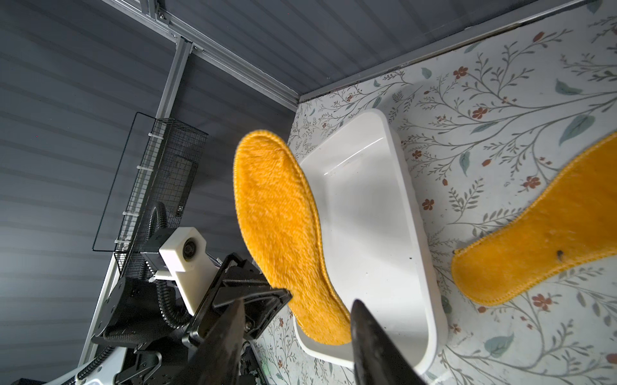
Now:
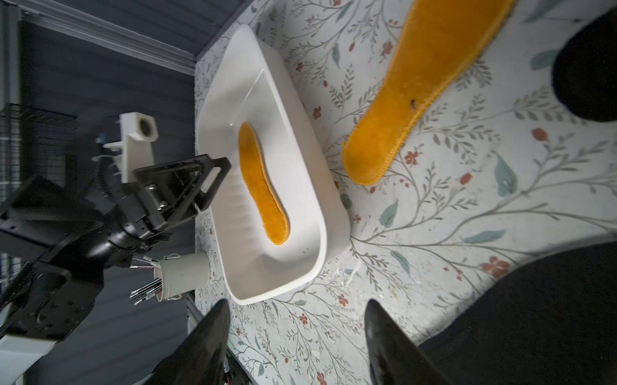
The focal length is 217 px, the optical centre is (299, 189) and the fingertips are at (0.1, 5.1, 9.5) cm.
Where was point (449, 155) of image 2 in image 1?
[596, 323]
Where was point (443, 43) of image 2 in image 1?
[611, 212]
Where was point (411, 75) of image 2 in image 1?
[562, 225]
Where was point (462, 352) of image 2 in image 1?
out of view
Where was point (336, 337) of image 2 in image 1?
out of view
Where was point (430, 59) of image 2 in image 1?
[591, 221]
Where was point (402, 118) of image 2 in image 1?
[542, 263]
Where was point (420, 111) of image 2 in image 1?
[567, 265]
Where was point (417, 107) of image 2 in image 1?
[565, 261]
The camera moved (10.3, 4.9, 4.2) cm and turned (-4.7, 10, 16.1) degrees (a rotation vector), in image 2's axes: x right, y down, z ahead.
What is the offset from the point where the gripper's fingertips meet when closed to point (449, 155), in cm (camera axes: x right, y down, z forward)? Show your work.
Same point in image 1: (596, 323)
Lens distortion: small
With the camera's turn undone = (596, 323) rotated by (4.7, -10, -16.1) degrees = (518, 214)
Disparity in x = 518 - 449 = 69 px
Pixels from centre = 518 - 299 = 219 px
Depth = (focal length × move right - pixels from centre × move ahead) / disparity = (217 × 10.3 - 219 × 4.2) / 69 = (2235.1 - 919.8) / 69 = 1315.3 / 69 = 19.1 cm
Right of the camera ≈ 13.4 cm
Down from the camera ≈ -2.8 cm
Offset = (right, down, depth) - fingertips = (13.4, -2.8, 19.1) - (0.1, 5.1, 9.5) = (13.3, -7.9, 9.6) cm
Between the fingers? no
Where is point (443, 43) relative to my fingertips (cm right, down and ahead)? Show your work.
Same point in image 1: (611, 212)
Lens distortion: small, but non-square pixels can throw off triangulation
Depth by eye ≈ 18.9 cm
Right of the camera ≈ 12.7 cm
Down from the camera ≈ -11.9 cm
Offset = (right, down, depth) - fingertips = (12.7, -11.9, 18.9) - (0.1, 5.1, 9.5) = (12.6, -17.0, 9.4) cm
Between the fingers? no
